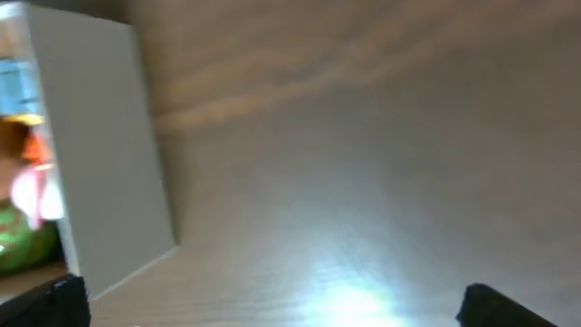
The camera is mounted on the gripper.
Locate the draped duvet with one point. Not in view
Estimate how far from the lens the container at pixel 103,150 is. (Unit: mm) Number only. 276
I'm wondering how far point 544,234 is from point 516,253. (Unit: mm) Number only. 20
